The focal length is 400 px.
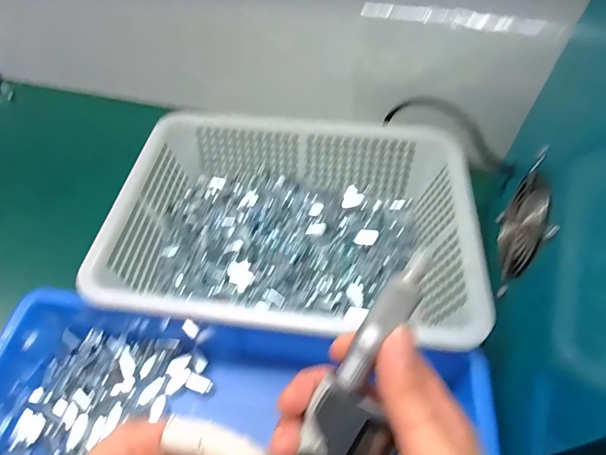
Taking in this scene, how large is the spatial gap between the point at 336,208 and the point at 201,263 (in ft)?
0.501

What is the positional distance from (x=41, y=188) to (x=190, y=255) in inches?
16.14

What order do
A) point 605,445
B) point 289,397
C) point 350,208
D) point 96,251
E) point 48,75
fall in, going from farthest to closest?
point 48,75
point 605,445
point 350,208
point 96,251
point 289,397

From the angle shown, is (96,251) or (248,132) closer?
(96,251)

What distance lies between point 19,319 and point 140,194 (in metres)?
0.143

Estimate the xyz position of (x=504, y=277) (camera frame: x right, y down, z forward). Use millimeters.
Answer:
(166, 41, 337)

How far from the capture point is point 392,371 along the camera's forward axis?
0.579ft

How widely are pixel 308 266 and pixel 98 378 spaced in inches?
8.14

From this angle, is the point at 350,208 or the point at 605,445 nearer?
the point at 350,208

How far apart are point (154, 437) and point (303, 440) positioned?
78 mm

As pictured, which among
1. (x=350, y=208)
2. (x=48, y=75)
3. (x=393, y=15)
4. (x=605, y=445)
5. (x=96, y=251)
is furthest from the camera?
(x=48, y=75)

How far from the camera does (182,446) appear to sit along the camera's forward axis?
0.651 ft

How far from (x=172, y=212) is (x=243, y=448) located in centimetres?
27.1

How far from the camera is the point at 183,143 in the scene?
0.440 metres

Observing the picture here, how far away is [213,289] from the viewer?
36.7 centimetres

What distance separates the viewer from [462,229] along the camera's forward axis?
347mm

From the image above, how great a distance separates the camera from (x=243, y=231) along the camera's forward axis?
400 millimetres

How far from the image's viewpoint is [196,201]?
17.01 inches

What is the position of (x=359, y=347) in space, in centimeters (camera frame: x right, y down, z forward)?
(2.6, 5.7, 19.0)

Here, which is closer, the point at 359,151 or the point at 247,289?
the point at 247,289

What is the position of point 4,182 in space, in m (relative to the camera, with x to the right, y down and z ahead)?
(-0.469, -0.070, 0.600)

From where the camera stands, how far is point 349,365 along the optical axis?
0.189 meters

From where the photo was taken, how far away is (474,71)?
21.03 inches
